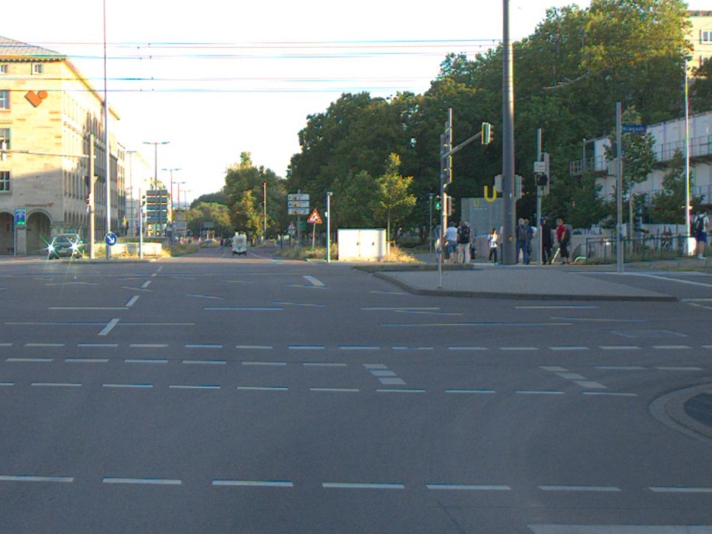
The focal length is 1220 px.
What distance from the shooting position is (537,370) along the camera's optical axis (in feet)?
46.4

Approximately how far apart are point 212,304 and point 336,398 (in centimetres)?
1250

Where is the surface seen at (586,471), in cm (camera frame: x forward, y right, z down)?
(856, 156, 133)

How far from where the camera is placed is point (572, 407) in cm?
1147

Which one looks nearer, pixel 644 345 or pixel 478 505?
pixel 478 505

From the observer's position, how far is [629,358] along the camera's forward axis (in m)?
15.5

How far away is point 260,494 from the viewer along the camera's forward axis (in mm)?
7516

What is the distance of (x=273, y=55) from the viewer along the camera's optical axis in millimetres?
38969

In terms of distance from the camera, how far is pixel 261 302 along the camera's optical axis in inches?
953

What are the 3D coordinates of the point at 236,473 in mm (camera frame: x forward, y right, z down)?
(8046, -787, 1291)

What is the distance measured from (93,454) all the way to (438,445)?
2596 millimetres

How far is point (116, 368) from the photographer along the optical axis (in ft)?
44.3

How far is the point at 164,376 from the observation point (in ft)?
42.3

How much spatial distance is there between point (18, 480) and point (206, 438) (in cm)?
199

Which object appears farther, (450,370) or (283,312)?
(283,312)

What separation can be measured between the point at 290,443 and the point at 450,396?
316 centimetres

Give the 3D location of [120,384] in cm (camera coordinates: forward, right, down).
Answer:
(1212, -236, 112)

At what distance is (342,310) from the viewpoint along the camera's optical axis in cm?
2242

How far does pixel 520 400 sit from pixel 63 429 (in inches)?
179

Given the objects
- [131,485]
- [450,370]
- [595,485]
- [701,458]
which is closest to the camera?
[131,485]

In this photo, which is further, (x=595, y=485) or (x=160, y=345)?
(x=160, y=345)

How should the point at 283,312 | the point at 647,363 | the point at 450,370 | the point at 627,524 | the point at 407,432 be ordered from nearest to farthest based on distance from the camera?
1. the point at 627,524
2. the point at 407,432
3. the point at 450,370
4. the point at 647,363
5. the point at 283,312

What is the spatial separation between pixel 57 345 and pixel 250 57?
2410 centimetres
